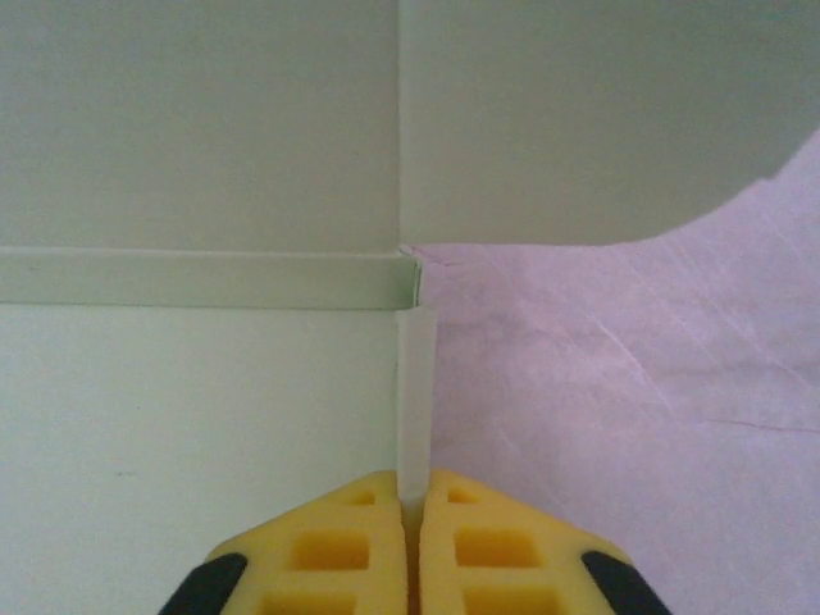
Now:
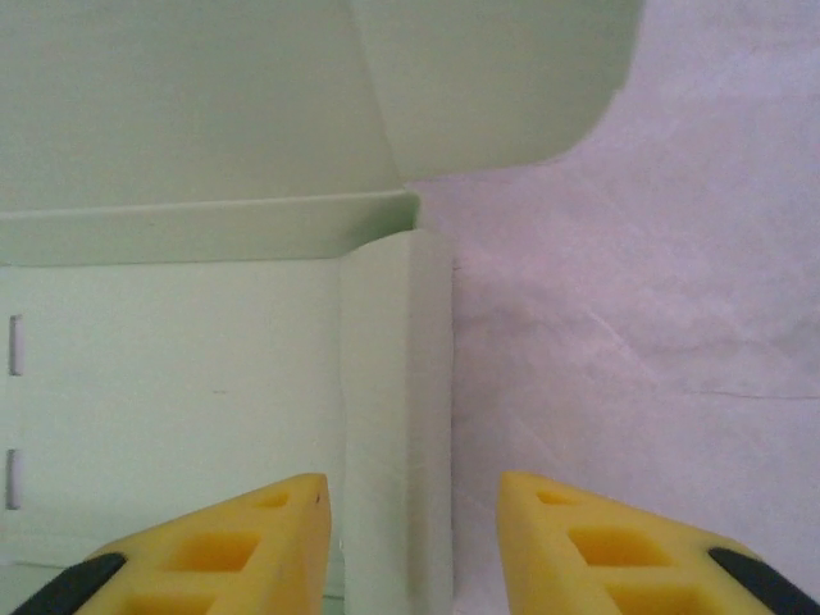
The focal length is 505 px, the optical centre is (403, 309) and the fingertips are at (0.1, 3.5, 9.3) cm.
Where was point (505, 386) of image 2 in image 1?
[498, 404]
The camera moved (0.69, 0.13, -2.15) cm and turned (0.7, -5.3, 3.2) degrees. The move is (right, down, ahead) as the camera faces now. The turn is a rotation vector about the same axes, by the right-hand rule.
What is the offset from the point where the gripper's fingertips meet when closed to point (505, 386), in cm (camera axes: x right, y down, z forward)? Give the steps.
Match in image 1: (498, 404)
Lens distortion: small
Corrected for the turn = (498, 404) rotated by (-0.7, 5.3, -3.2) degrees = (553, 406)
Parallax in x = 553 - 505 = 48 px
Pixels from centre = 553 - 403 = 150 px
Depth = (focal length * move right - pixels from centre * move ahead) / parallax = (505 * 0.69 - 150 * (-2.15)) / 48 = (348.45 - (-322.5)) / 48 = 670.95 / 48 = 14.0 cm
Right of the camera = (x - centre x) * depth / focal length = (505 - 403) * 14.0 / 505 = 2.8 cm
Down from the camera = (y - centre y) * depth / focal length = (386 - 309) * 14.0 / 505 = 2.1 cm
Offset = (right, down, depth) - fingertips = (2.8, 2.1, 14.0) - (0.1, 3.5, 9.3) = (2.7, -1.4, 4.7) cm
Between the fingers? no
